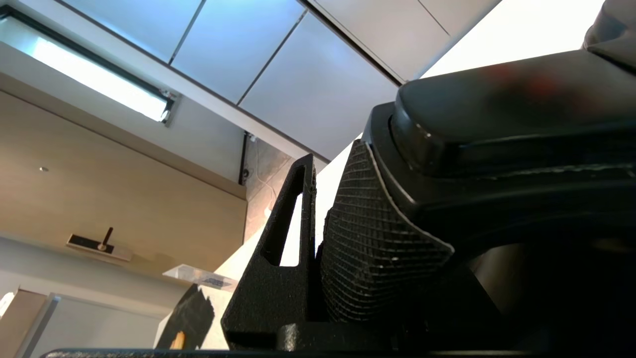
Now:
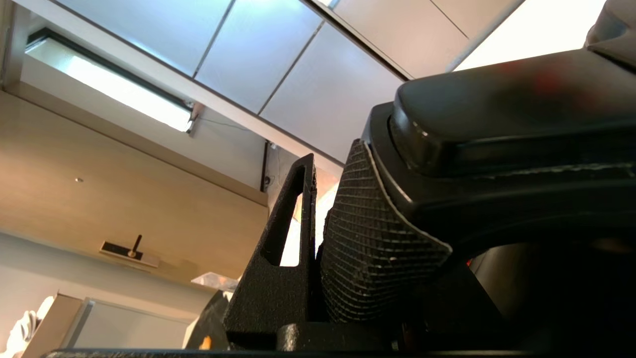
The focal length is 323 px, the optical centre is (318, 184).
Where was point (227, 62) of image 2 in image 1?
[206, 50]
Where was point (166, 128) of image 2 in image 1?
[140, 117]
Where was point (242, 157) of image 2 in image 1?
[220, 149]
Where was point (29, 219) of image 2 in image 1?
out of view
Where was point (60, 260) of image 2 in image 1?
[22, 254]
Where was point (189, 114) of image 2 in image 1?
[164, 103]
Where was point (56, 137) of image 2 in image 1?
[18, 123]
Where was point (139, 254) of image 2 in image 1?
[110, 248]
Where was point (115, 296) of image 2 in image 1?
[83, 291]
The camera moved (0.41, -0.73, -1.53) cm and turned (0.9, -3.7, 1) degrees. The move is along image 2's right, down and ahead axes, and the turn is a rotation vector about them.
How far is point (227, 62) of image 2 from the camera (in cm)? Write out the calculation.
Match in image 1: (206, 50)
Lens distortion: small
Corrected for the turn = (206, 50) rotated by (-0.9, 3.7, -1) degrees = (227, 60)
Shift in y = 60 - 62 = -2 px, too small to triangulate
Estimated depth ~ 150.0 cm
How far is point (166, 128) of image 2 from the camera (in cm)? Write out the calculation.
Match in image 1: (140, 117)
Lens distortion: small
Corrected for the turn = (140, 117) rotated by (-0.9, 3.7, -1) degrees = (166, 127)
Shift in y = 127 - 128 = -1 px, too small to triangulate
Estimated depth ~ 347.8 cm
